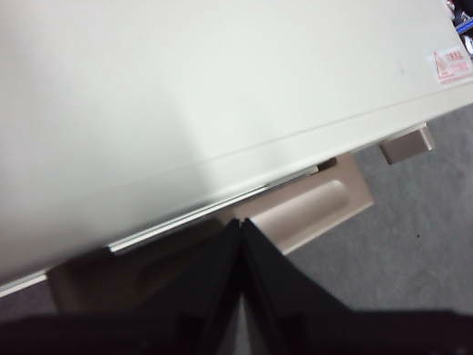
The axial distance from the jaws to the tan handle near x=307, y=203 is 0.04 meters.
